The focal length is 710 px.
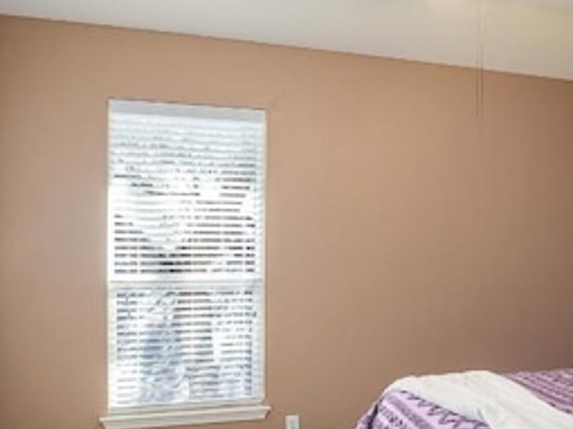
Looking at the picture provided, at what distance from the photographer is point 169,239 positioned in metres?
4.39

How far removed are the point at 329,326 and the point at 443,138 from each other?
1476 mm

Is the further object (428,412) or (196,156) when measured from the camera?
(196,156)

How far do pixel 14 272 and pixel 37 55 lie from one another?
1200 mm

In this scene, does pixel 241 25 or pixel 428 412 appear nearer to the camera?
pixel 428 412

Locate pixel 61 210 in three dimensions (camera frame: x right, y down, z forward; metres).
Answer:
(-1.20, 0.00, 4.30)

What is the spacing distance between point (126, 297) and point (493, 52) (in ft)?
9.15

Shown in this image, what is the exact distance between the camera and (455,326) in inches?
184

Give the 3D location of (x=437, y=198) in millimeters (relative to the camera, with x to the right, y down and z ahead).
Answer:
(1020, -106, 4689)

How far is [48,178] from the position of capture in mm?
4298

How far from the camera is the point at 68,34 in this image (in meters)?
4.36

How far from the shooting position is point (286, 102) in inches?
179

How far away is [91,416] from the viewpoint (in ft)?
14.0

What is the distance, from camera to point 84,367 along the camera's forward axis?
427cm

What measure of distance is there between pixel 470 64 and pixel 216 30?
164 centimetres

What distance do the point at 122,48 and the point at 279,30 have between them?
0.89 m

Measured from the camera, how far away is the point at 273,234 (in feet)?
14.7

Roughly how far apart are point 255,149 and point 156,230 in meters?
0.76

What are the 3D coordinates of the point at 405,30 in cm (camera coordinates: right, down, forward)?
(77, -115, 453)

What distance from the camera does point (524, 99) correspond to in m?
4.82
